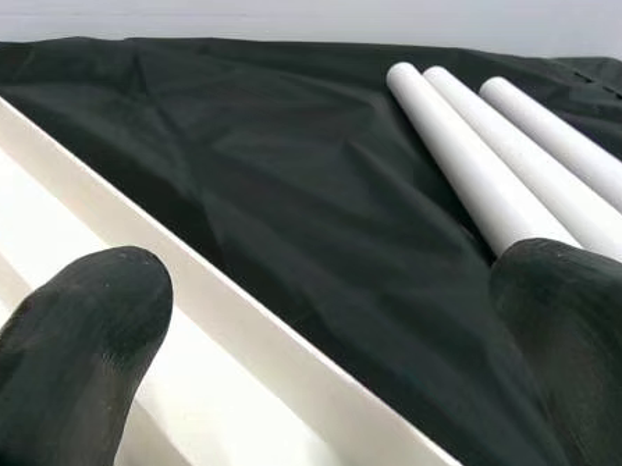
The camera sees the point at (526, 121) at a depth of 36.3 centimeters.
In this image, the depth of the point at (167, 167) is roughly 26.2 centimeters.
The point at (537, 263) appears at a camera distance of 9.1 centimeters.
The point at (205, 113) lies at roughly 32.0 centimeters from the camera.
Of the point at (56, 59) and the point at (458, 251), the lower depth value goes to the point at (458, 251).
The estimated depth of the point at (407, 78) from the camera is 39.8 centimeters.
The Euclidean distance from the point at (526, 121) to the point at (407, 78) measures 8.6 centimeters.
